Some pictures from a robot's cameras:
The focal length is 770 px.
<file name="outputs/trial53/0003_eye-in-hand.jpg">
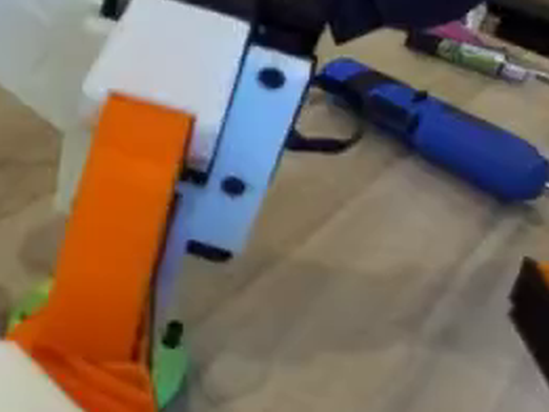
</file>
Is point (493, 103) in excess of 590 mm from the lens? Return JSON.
{"estimate": true}
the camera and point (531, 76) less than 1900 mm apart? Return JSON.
{"estimate": true}
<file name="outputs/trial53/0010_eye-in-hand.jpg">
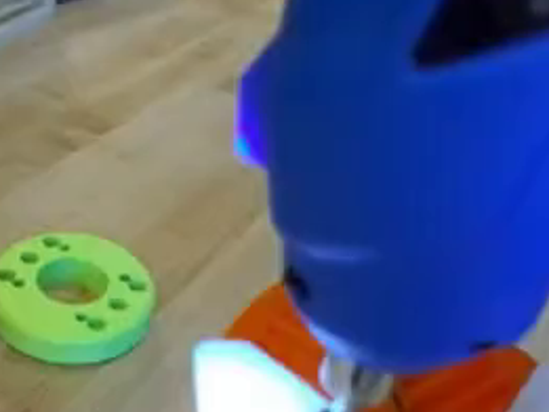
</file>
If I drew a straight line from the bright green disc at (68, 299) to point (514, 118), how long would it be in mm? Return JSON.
{"estimate_mm": 338}
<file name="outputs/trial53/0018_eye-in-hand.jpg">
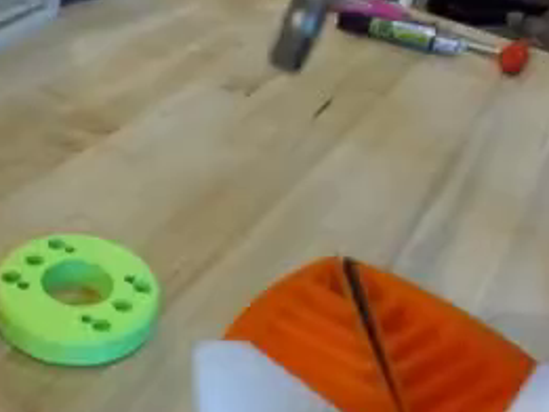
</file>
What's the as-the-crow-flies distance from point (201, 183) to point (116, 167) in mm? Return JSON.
{"estimate_mm": 60}
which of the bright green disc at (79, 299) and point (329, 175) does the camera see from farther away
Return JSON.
{"estimate": "point (329, 175)"}
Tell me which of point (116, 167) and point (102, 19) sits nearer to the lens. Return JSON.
{"estimate": "point (116, 167)"}
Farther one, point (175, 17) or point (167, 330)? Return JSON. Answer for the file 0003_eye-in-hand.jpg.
{"estimate": "point (167, 330)"}
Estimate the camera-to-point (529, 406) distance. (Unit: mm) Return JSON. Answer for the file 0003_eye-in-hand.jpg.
{"estimate_mm": 433}
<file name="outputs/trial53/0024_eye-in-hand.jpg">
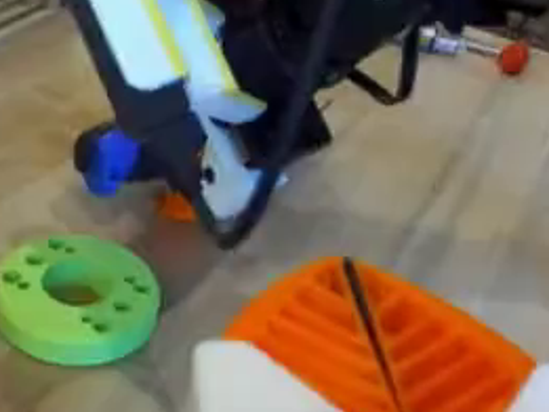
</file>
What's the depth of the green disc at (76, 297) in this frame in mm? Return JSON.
{"estimate_mm": 405}
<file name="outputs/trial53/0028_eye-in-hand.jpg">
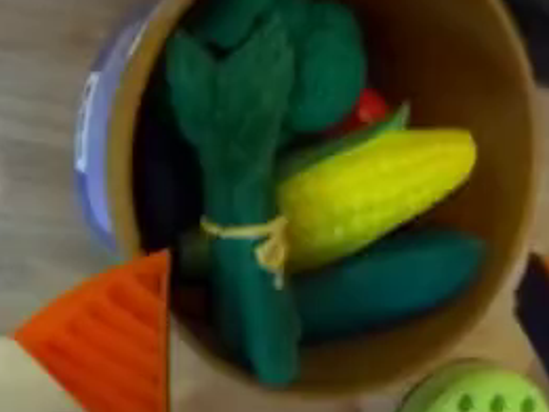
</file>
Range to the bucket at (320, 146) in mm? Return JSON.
{"estimate_mm": 230}
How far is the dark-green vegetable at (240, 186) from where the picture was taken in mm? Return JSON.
{"estimate_mm": 203}
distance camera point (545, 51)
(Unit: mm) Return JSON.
{"estimate_mm": 320}
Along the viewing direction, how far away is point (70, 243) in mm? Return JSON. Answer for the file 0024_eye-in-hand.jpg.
{"estimate_mm": 419}
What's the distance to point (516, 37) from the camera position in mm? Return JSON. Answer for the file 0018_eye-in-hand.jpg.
{"estimate_mm": 1421}
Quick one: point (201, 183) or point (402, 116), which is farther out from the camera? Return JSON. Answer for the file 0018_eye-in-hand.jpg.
{"estimate": "point (402, 116)"}
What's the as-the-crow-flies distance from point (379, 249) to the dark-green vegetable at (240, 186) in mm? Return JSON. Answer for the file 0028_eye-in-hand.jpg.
{"estimate_mm": 68}
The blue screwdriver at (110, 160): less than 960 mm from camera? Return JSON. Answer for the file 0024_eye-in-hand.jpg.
{"estimate": true}
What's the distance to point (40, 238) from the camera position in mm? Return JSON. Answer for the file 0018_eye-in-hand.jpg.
{"estimate_mm": 450}
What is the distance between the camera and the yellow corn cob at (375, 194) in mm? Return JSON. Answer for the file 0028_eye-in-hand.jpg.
{"estimate_mm": 224}
